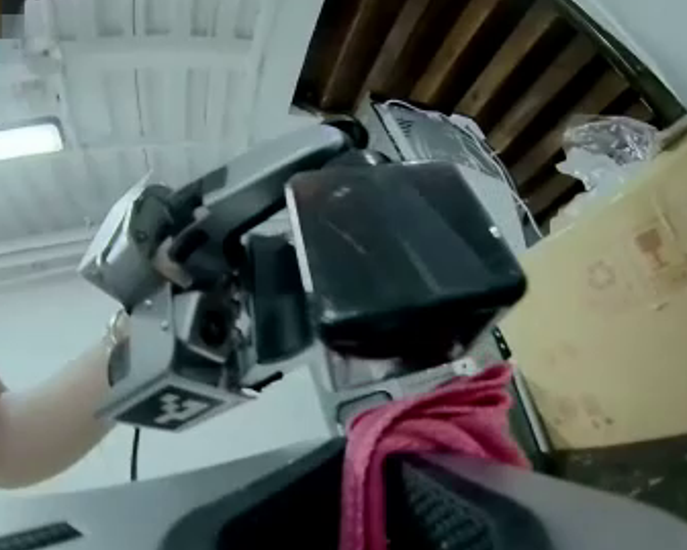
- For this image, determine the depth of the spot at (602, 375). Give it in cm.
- Roughly 26.9 centimetres from the viewpoint.
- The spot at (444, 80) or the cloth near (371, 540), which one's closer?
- The cloth near (371, 540) is the nearer one.
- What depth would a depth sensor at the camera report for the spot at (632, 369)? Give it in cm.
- 23.6 centimetres or so.
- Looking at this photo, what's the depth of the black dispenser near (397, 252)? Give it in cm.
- About 8.3 centimetres from the camera.
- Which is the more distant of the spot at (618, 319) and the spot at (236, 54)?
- I think the spot at (236, 54).
